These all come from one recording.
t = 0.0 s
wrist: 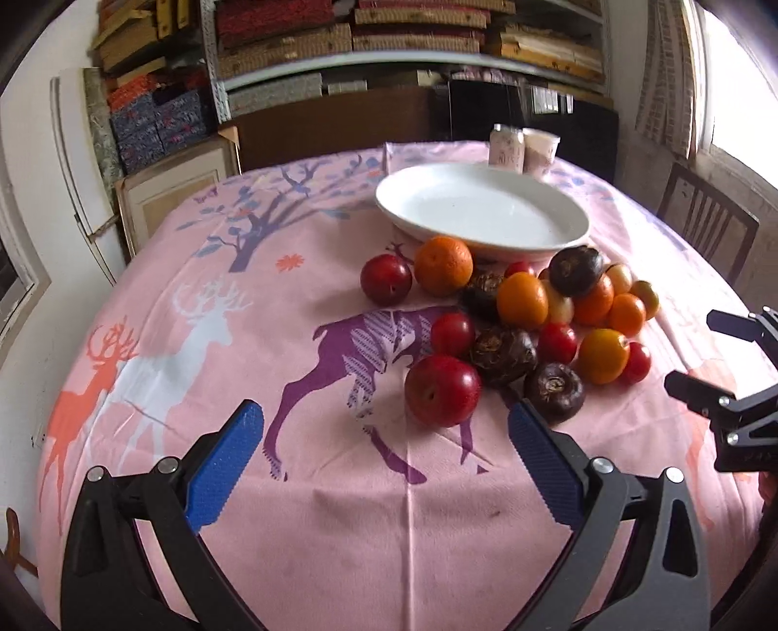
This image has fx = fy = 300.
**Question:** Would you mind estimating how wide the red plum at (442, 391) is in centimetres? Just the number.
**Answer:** 4

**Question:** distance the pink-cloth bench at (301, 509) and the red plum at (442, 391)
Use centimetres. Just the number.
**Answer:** 10

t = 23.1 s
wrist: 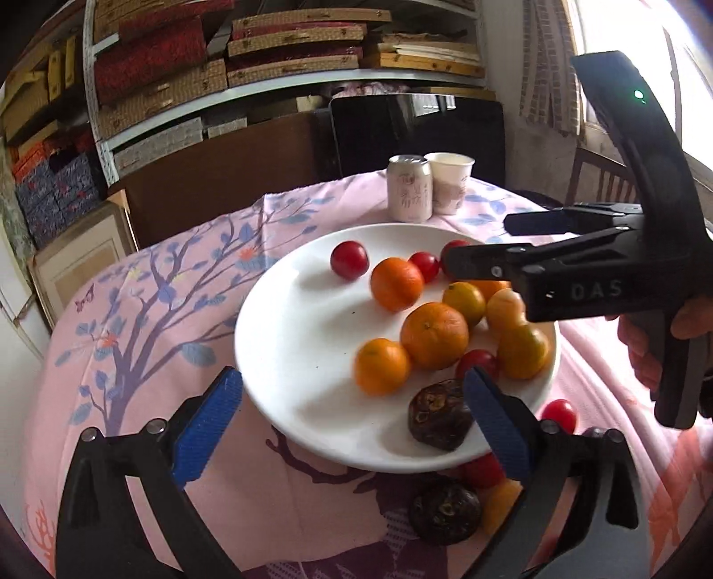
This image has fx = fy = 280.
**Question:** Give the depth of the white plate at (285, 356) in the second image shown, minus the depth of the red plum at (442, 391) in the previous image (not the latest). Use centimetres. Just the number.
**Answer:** 6

